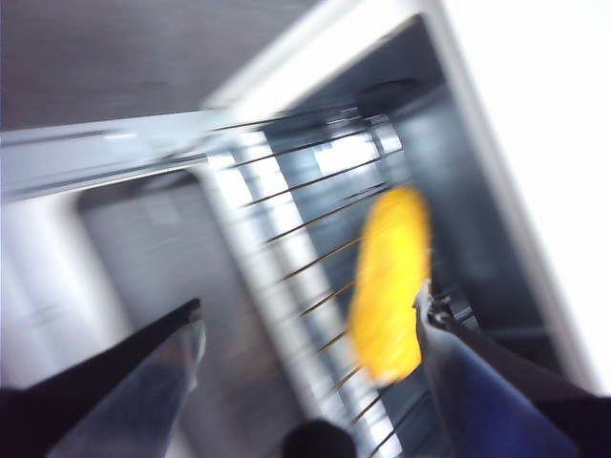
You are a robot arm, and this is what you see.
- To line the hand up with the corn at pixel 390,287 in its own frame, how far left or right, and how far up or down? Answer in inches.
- right 1.9 in, then down 2.1 in
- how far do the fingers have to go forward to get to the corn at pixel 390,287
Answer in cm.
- 11.2 cm
